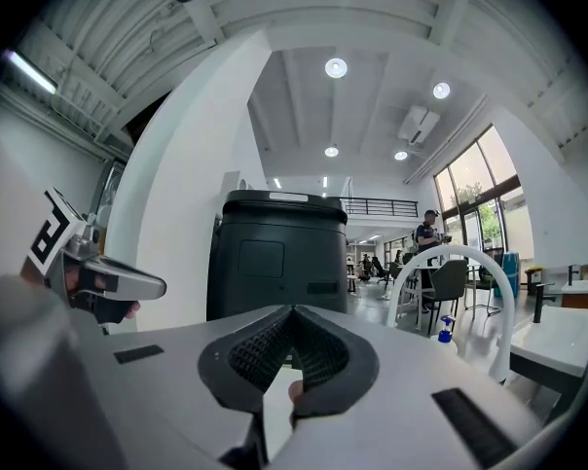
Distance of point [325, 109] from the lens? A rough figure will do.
3.8 m
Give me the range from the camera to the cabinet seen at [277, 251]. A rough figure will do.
0.5 m
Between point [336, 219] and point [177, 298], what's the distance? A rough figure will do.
0.6 m
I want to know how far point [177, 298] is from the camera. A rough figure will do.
0.3 m
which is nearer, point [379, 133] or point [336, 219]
point [336, 219]
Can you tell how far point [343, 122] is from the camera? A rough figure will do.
4.1 m
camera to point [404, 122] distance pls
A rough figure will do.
3.3 m
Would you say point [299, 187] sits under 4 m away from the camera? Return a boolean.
false
